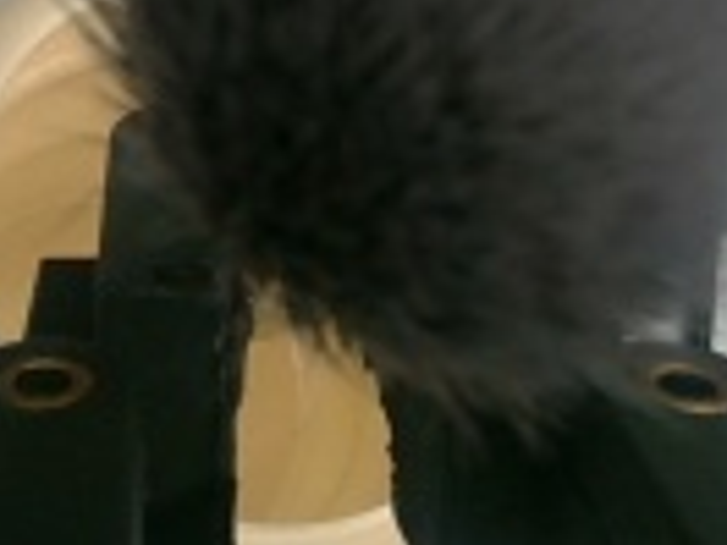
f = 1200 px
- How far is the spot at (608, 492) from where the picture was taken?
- 0.073 m from the camera.
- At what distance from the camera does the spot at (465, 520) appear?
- Looks like 0.083 m.
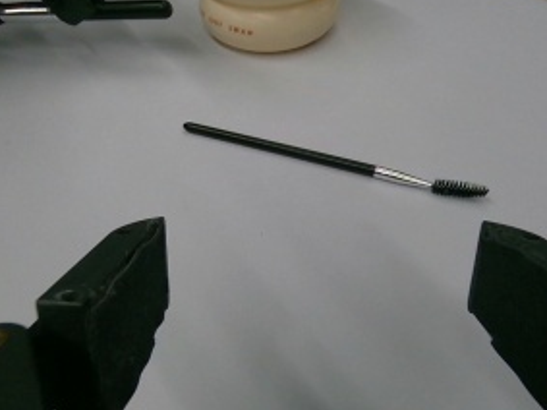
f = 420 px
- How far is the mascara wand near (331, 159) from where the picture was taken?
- 0.227 m from the camera.
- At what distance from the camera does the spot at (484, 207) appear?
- Looks like 0.206 m.
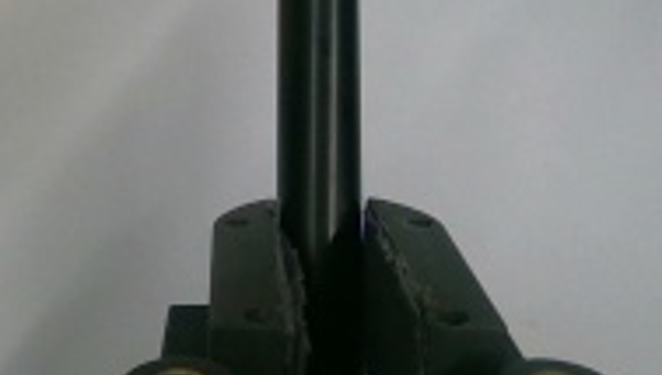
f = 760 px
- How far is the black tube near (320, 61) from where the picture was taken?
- 0.091 m from the camera.
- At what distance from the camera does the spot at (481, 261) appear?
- Looks like 0.183 m.
